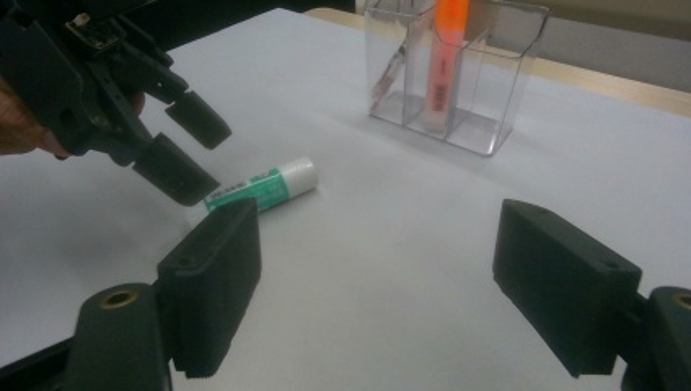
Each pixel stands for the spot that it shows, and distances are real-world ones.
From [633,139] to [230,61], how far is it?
0.44 metres

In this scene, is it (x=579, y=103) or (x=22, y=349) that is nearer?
(x=22, y=349)

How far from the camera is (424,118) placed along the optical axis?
1.017ft

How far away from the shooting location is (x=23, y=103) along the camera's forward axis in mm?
174

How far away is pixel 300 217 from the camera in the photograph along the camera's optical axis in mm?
261

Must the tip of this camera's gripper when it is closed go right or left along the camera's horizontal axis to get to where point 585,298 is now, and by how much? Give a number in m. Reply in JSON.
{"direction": "right", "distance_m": 0.038}

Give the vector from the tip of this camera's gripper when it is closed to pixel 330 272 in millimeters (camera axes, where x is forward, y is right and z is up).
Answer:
(114, -18, -40)

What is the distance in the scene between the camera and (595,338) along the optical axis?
6.8cm

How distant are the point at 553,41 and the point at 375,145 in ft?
7.25

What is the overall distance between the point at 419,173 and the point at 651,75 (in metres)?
2.06

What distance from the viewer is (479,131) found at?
284 millimetres

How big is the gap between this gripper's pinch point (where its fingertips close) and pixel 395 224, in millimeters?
143

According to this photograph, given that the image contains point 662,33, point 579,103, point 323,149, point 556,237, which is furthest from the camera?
point 662,33

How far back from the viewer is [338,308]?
20.9 cm

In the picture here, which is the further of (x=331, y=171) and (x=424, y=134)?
(x=424, y=134)

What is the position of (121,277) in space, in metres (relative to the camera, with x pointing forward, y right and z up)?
(0.232, -0.147, -0.054)

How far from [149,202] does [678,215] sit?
1.274 feet

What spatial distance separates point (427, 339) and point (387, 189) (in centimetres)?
11.9

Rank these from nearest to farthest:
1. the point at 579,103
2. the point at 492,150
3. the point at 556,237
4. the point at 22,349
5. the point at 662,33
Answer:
the point at 556,237 < the point at 22,349 < the point at 492,150 < the point at 579,103 < the point at 662,33

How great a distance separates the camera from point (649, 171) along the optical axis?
10.80 inches

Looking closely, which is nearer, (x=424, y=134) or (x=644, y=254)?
(x=644, y=254)

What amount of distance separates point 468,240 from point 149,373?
0.725 feet

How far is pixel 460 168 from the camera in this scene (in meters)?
0.29

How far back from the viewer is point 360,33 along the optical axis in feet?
1.65

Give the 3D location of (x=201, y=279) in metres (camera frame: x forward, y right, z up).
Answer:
(0.064, -0.026, -0.015)

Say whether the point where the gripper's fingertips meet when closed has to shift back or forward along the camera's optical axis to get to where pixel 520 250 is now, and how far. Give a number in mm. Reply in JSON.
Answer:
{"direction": "back", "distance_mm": 25}

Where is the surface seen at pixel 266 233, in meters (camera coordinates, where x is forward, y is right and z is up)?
(0.252, -0.055, -0.026)
